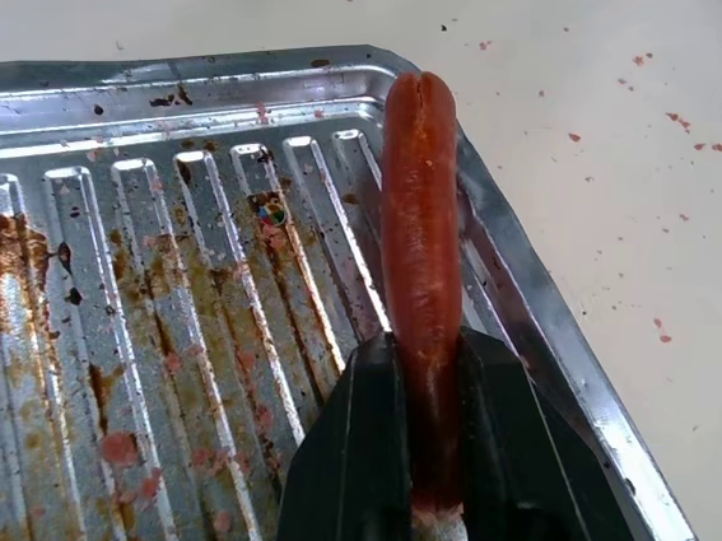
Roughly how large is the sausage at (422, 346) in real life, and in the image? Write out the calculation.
True size ≈ 9.0 cm
Edges: (416, 74), (427, 512)
Size in the image = √((427 − 416)² + (512 − 74)²) = 438 px
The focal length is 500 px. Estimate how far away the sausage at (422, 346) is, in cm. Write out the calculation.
Depth = focal length × true size ÷ size in the image = 500 × 9.0 ÷ 438 = 10.3 cm
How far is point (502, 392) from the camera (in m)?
0.07
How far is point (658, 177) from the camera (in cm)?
16.1
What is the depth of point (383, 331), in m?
0.11
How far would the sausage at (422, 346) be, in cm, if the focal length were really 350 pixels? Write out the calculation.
Depth = focal length × true size ÷ size in the image = 350 × 9.0 ÷ 438 = 7.2 cm
